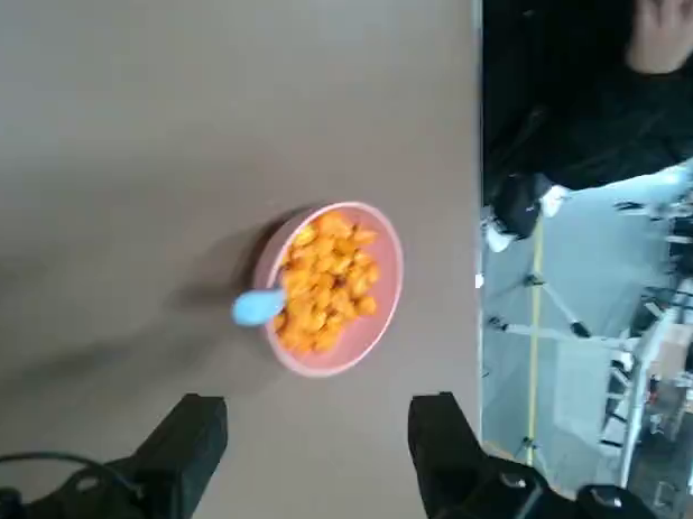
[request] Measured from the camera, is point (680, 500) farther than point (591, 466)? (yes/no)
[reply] No
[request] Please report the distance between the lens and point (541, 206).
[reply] 194 centimeters
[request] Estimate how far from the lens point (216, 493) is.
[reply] 36 centimeters
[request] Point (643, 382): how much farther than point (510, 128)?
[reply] 112 centimeters
